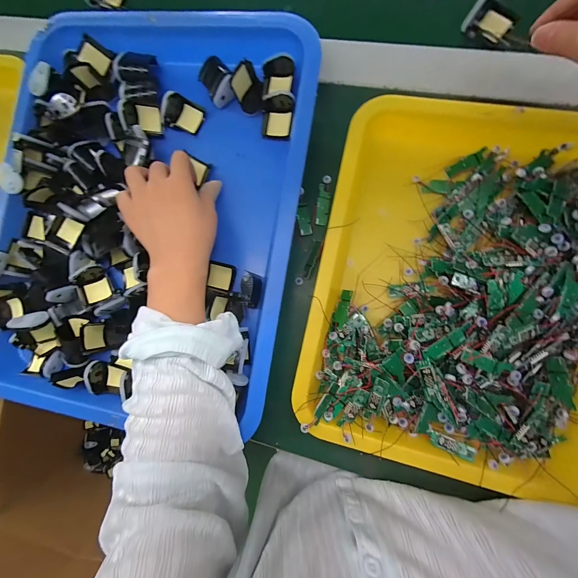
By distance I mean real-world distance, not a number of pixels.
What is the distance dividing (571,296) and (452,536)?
0.702 ft

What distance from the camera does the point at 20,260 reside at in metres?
0.328

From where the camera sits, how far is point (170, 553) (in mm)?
184

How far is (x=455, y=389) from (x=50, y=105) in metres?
0.522

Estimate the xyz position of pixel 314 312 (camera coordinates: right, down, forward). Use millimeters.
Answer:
(24, 22, 268)

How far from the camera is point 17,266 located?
1.062 ft

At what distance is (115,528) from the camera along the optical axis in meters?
0.197

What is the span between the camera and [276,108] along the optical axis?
306 millimetres

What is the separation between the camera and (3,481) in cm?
75.5

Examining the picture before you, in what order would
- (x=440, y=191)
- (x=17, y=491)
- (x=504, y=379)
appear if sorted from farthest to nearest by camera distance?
(x=17, y=491) → (x=440, y=191) → (x=504, y=379)

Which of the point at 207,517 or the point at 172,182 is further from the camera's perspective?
the point at 172,182

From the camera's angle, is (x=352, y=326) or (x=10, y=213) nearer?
(x=352, y=326)

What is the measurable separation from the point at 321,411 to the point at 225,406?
0.284ft

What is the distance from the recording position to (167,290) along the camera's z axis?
9.36 inches

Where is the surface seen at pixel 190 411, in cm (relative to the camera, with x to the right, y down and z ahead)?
(-8.0, 9.9, 22.9)

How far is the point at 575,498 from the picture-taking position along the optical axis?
228mm

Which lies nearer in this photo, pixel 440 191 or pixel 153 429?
pixel 153 429

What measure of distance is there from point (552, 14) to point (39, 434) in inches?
50.04

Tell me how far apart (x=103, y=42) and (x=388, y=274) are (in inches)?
16.37

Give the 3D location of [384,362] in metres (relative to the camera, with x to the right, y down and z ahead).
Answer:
(0.083, 0.064, 0.246)

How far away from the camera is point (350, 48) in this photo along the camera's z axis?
31.0cm

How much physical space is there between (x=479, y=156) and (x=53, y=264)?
48.2 centimetres

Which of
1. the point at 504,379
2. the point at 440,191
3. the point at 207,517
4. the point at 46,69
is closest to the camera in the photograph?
the point at 207,517
